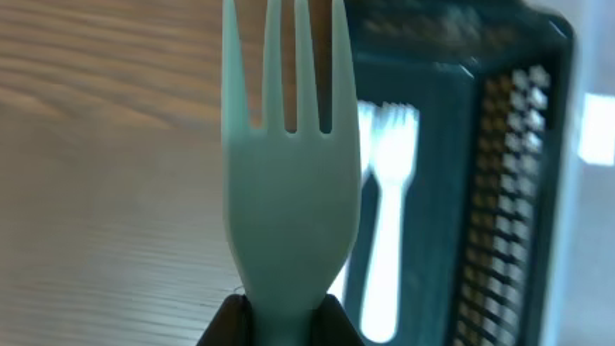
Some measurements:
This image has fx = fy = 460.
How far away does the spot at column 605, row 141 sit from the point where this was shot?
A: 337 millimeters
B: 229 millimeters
A
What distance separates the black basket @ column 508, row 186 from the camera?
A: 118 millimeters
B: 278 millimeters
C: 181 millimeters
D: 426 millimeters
B
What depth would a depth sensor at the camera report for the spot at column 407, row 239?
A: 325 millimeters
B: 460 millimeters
A
